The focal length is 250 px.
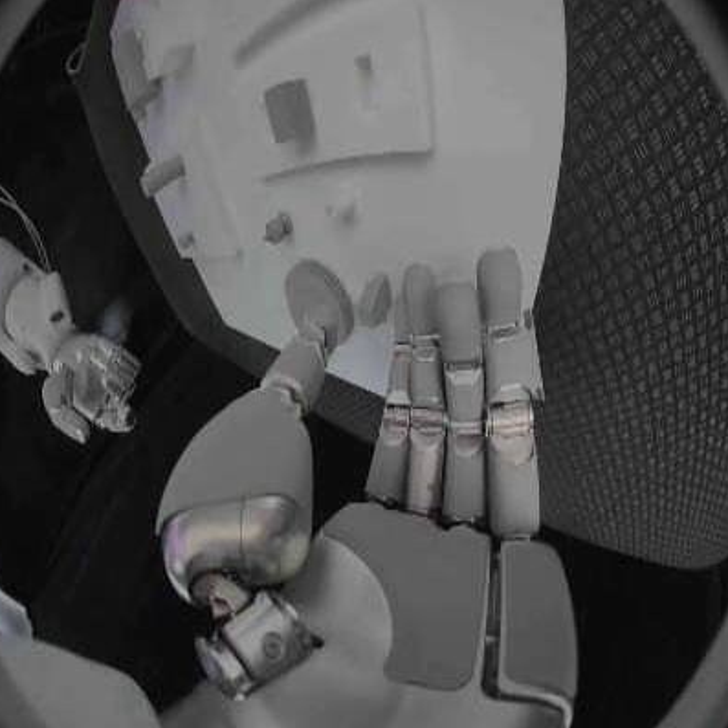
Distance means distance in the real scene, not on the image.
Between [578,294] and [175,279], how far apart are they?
552mm

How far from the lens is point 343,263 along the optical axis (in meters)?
0.156

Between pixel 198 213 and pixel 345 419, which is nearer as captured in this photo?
pixel 198 213

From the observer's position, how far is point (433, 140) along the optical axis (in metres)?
0.086

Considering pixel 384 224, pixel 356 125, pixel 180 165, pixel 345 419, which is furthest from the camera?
pixel 345 419

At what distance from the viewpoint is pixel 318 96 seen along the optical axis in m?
0.088

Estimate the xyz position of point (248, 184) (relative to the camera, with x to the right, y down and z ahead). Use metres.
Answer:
(-0.083, -0.104, 0.151)

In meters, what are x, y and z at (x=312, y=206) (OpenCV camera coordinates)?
(-0.031, -0.077, 0.140)

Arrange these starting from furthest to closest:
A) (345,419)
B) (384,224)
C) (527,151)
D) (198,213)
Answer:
(345,419), (198,213), (384,224), (527,151)

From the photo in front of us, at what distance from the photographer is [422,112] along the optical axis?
7.7 cm

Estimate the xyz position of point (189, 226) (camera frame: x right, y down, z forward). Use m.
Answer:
(-0.178, -0.113, 0.204)

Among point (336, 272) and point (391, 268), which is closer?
point (391, 268)

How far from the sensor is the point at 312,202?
0.454ft

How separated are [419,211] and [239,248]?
6.62 inches

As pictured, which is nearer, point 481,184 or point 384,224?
point 481,184

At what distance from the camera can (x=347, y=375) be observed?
0.236 m

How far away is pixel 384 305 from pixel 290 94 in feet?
0.330

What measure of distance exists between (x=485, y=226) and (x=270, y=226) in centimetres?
13.0

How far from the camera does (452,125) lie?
0.261 ft

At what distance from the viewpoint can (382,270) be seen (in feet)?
0.473

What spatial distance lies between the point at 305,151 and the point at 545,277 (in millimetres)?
130

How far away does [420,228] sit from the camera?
0.115 m

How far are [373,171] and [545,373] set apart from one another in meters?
0.133
